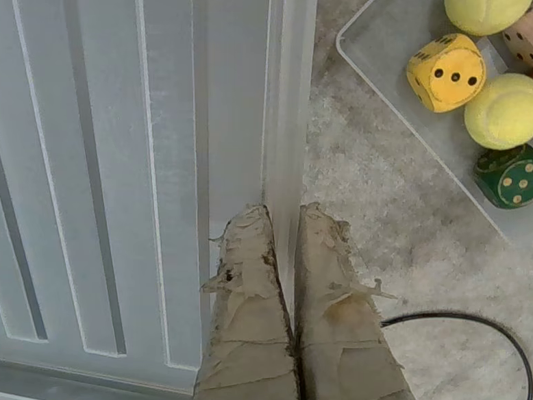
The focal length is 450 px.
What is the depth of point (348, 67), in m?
0.42
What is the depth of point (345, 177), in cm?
46.9
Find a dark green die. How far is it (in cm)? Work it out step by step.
Location: (512, 172)
Endpoints: (494, 150), (531, 201)
Apparent size = √((531 − 494)² + (201 − 150)²) = 63 px
Actual size ≈ 5.9 cm
Distance from the camera = focal length × actual size / apparent size = 450 × 5.9 / 63 = 42.1 cm
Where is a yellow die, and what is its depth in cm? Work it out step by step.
Location: (444, 68)
Endpoints: (430, 42), (464, 103)
Apparent size = √((464 − 430)² + (103 − 42)²) = 70 px
Actual size ≈ 6.2 cm
Distance from the camera = focal length × actual size / apparent size = 450 × 6.2 / 70 = 39.9 cm
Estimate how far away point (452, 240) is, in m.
0.50
